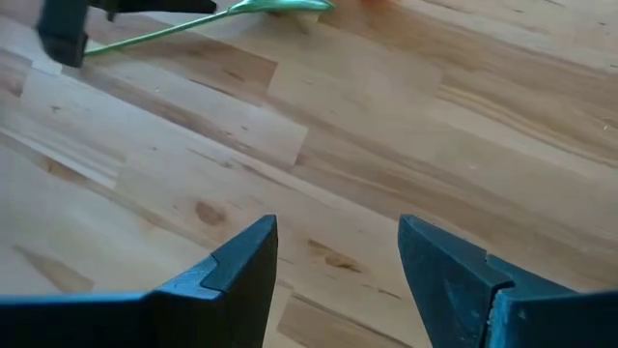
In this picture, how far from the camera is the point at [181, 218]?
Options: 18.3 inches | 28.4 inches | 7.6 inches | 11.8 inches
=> 11.8 inches
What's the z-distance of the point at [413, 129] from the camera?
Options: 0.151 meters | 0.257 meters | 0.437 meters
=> 0.257 meters
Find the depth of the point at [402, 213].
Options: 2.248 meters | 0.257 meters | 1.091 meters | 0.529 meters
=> 0.257 meters
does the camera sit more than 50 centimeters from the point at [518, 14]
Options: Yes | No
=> No
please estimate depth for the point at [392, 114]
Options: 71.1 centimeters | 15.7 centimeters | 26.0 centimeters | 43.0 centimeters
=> 26.0 centimeters
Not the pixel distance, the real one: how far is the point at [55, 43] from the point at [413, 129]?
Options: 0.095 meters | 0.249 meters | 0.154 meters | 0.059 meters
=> 0.249 meters
